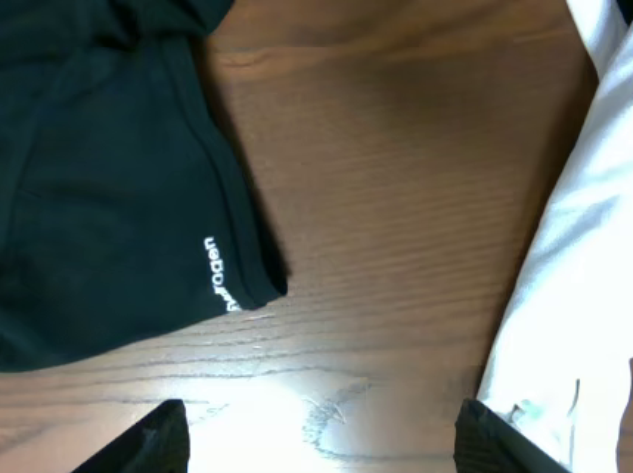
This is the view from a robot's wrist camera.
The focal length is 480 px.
> What is the Euclidean distance from the gripper fingertips to the black garment seen at (x=61, y=237)? Measure in centimeters. Reply in plain English.
The distance separating the black garment seen at (x=61, y=237) from the fingertips is 23.2 cm.
